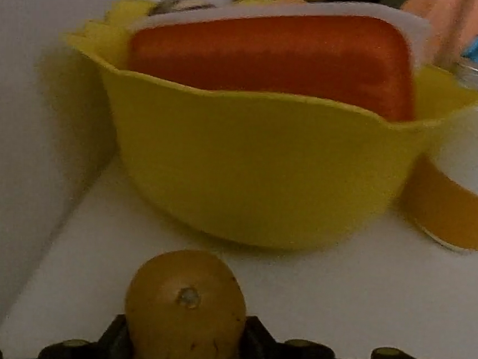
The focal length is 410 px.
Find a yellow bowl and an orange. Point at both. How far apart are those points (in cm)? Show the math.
Yellow bowl: at (261, 175), depth ≈ 15.7 cm
Orange: at (184, 311), depth ≈ 14.0 cm
Offset across the image ≈ 5.7 cm
Depth offset = 15.7 - 14.0 = 1.7 cm
Distance = √(offset across the image² + depth offset²) = √(5.7² + 1.7²) = 5.9 cm
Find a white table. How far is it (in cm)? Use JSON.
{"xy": [433, 330], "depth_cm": 17.7}
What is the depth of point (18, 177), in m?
0.169
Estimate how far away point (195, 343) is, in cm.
13.8
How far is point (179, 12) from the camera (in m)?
0.210
